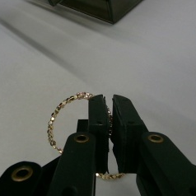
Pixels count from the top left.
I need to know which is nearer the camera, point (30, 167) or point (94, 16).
Point (30, 167)
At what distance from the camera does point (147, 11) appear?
24.2 centimeters
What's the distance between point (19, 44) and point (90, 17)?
11.4 centimeters
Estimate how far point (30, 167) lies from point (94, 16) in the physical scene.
24.9 centimeters
